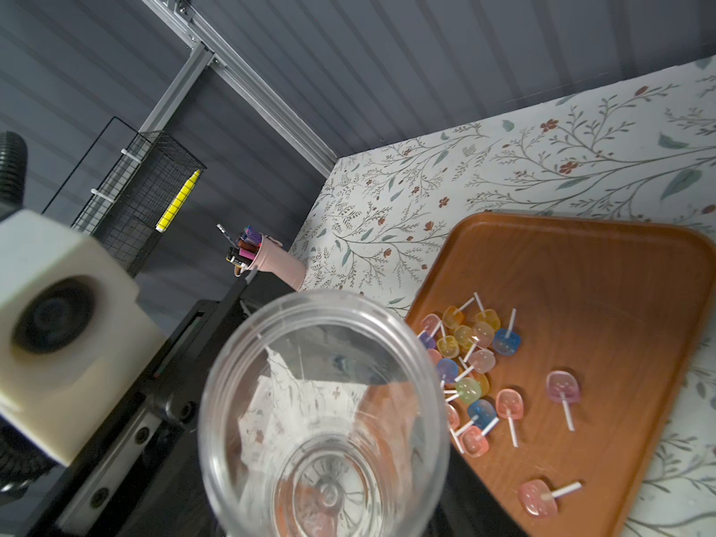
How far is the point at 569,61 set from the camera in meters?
0.37

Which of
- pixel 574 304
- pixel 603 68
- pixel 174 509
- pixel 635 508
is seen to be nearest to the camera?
pixel 174 509

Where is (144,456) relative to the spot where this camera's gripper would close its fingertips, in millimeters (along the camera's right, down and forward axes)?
(-71, 17, 11)

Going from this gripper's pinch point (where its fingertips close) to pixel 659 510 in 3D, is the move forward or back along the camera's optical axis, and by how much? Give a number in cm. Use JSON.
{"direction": "forward", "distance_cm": 10.7}

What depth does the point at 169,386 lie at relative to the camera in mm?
105

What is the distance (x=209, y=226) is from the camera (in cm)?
66.6

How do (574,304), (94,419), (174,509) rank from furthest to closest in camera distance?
(574,304) → (94,419) → (174,509)

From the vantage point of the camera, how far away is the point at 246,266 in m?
0.56

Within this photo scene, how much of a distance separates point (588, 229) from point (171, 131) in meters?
0.71

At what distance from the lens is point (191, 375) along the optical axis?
109mm

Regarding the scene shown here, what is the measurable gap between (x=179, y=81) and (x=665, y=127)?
73.3 centimetres

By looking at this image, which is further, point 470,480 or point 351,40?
point 351,40

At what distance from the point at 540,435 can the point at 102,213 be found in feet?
2.35

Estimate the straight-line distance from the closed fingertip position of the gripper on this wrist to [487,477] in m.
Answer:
0.23

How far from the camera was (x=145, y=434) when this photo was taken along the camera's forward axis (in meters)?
0.10

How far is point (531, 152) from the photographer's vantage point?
383mm

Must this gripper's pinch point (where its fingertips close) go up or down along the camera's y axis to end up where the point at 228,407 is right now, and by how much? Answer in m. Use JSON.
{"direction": "up", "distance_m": 0.020}

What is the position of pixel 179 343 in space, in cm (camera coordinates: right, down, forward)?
(-7.6, 2.9, 12.0)

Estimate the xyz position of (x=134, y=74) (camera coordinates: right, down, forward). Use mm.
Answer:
(-430, -347, 534)

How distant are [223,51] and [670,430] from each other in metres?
0.82

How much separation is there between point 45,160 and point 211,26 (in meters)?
0.40

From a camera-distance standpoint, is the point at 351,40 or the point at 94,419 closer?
the point at 94,419

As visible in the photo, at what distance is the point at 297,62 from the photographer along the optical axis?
1.861 feet

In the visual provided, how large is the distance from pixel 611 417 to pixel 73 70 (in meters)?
0.84

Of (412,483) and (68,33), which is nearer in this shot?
(412,483)

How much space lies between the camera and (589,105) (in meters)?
0.36

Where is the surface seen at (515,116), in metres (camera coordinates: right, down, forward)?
(0.210, -0.192, 0.426)
